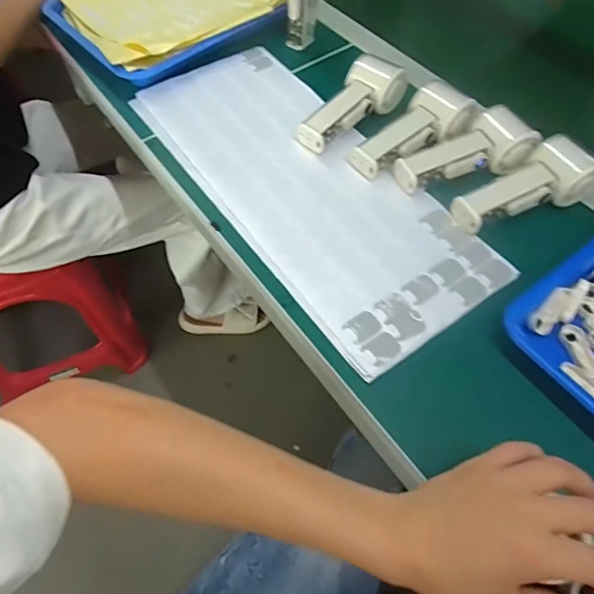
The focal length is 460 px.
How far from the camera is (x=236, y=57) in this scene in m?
0.628

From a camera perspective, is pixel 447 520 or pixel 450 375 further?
pixel 450 375

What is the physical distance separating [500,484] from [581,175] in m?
0.336

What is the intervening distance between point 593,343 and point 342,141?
1.079ft

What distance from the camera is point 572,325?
0.446 m

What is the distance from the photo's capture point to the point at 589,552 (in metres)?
0.283

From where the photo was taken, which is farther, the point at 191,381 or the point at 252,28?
the point at 191,381

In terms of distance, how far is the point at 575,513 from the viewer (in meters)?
0.287

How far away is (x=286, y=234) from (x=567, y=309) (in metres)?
0.272

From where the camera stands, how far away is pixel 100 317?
99.9 centimetres

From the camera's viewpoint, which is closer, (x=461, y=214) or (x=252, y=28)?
(x=461, y=214)

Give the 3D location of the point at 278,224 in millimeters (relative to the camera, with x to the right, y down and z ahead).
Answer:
(-20, -79, 496)

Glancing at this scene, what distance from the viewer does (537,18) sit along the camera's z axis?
104.3cm

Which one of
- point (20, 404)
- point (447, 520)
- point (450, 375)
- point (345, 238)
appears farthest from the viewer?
point (345, 238)

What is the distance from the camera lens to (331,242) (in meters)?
0.485

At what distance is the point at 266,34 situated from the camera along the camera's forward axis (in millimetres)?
640

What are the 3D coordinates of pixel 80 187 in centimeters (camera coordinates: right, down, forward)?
(-35.0, -17.8, 71.9)

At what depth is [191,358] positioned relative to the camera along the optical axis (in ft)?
3.970

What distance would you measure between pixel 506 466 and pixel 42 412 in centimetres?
29.2

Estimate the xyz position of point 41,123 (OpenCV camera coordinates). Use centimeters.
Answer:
(-46.6, -31.6, 79.9)

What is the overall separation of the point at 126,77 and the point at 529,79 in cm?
97.7

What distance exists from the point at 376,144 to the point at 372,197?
61mm

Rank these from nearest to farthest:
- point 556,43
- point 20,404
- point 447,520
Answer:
point 20,404 → point 447,520 → point 556,43
